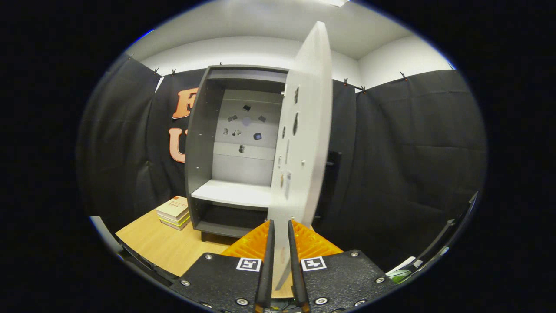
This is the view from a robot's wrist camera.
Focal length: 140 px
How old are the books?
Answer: Can't tell from the photo.
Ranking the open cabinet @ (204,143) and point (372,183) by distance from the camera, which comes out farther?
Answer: point (372,183)
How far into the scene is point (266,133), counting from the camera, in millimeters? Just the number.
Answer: 721
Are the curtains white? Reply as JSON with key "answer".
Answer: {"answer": "no"}
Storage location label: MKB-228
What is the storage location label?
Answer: The storage location label is MKB-228.
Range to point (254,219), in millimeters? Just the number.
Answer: 627
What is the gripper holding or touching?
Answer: The gripper appears to have the edge of a white door panel between its fingers.
